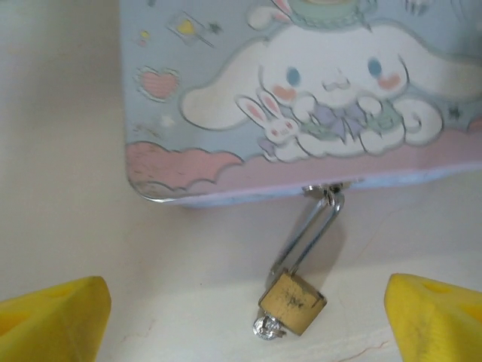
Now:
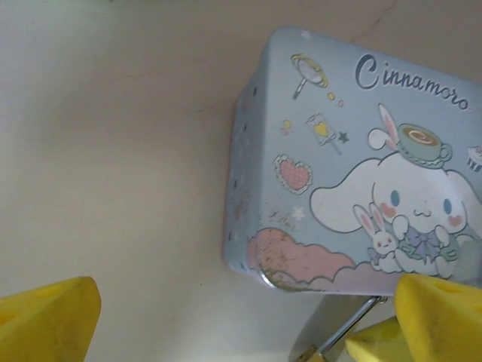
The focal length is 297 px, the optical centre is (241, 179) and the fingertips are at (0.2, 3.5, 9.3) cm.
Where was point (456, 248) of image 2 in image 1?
[394, 116]
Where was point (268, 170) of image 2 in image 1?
[128, 85]
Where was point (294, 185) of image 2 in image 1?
[159, 93]
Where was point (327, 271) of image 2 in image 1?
[208, 173]
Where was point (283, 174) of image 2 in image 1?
[145, 86]
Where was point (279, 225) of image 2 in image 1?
[146, 137]
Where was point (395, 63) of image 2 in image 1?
out of view
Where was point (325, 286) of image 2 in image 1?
[207, 189]
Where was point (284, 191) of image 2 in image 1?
[148, 103]
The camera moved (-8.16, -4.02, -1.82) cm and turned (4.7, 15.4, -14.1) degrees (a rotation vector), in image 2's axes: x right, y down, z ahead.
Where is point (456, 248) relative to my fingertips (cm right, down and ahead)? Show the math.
In image 1: (394, 116)
Lens distortion: small
With the camera's turn undone = (394, 116) rotated by (-4.7, -15.4, 14.1) degrees = (310, 171)
Disparity in x = 310 − 456 = -146 px
Pixels from centre = 310 − 241 = 69 px
Depth = (focal length × move right − pixels from centre × move ahead) / disparity = (297 × (-8.16) − 69 × (-1.82)) / (-146) = (-2423.52 − (-125.58)) / (-146) = -2297.94 / (-146) = 15.7 cm
Right of the camera = (x − centre x) × depth / focal length = (456 − 241) × 15.7 / 297 = 11.4 cm
Down from the camera = (y − centre y) × depth / focal length = (248 − 179) × 15.7 / 297 = 3.6 cm
Offset = (right, down, depth) − fingertips = (11.4, 3.6, 15.7) − (0.2, 3.5, 9.3) = (11.2, 0.1, 6.4) cm
Is that point where the fingertips would close? no
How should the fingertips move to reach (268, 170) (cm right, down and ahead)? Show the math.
In image 1: (128, 85)
Lens distortion: small
With the camera's turn undone = (128, 85) rotated by (-4.7, -15.4, 14.1) degrees = (58, 62)
Disparity in x = 58 − 268 = -210 px
Pixels from centre = 58 − 241 = -183 px
Depth = (focal length × move right − pixels from centre × move ahead) / disparity = (297 × (-8.16) − (-183) × (-1.82)) / (-210) = (-2423.52 − 333.06) / (-210) = -2756.58 / (-210) = 13.1 cm
Right of the camera = (x − centre x) × depth / focal length = (268 − 241) × 13.1 / 297 = 1.2 cm
Down from the camera = (y − centre y) × depth / focal length = (170 − 179) × 13.1 / 297 = -0.4 cm
Offset = (right, down, depth) − fingertips = (1.2, -0.4, 13.1) − (0.2, 3.5, 9.3) = (1.0, -3.9, 3.8) cm
Is that point where the fingertips would close? no
